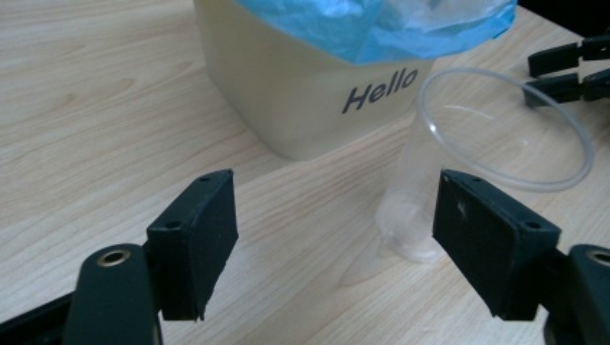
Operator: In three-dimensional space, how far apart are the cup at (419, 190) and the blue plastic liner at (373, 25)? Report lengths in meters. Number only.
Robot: 0.075
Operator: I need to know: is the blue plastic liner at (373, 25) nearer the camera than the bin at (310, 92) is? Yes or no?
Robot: Yes.
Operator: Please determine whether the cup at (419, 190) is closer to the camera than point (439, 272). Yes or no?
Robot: Yes.
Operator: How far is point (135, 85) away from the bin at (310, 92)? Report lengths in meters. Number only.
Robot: 0.157
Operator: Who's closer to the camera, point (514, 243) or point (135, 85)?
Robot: point (514, 243)
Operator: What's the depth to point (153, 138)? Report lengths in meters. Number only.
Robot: 0.215
